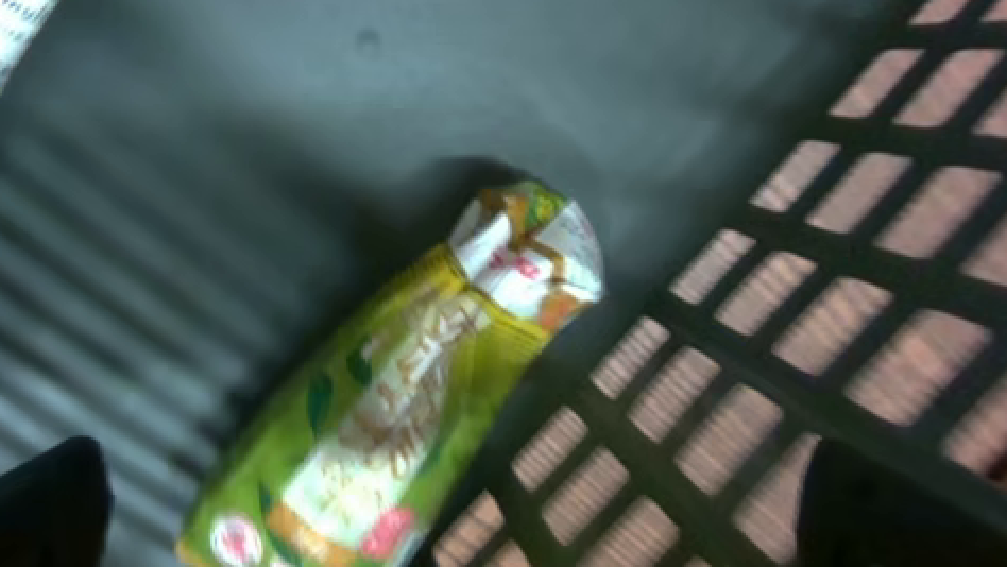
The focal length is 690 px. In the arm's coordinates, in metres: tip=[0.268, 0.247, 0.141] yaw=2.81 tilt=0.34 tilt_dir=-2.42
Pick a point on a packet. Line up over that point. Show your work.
Packet: at (357, 447)
Where the gripper would land: (381, 307)
Offset right in the image ≈ -0.007 m
Offset up in the image ≈ -0.033 m
Image right, in the arm's axes = (cos(yaw), sin(yaw)) = (cos(2.81), sin(2.81)) = (-0.946, 0.326)
Image up, in the arm's axes = (-sin(yaw), cos(yaw)) = (-0.326, -0.946)
Move = offset right * image right + offset up * image up = -0.007 * (-0.946, 0.326) + (-0.033) * (-0.326, -0.946) = (0.017, 0.029) m
Target = tip + move = (0.268, 0.247) + (0.017, 0.029) = (0.285, 0.276) m
Length of the move = sqrt(0.017^2 + 0.029^2) = 0.034 m
Lined up already (within 0.02 m)? 0.034 >= 0.02, so no
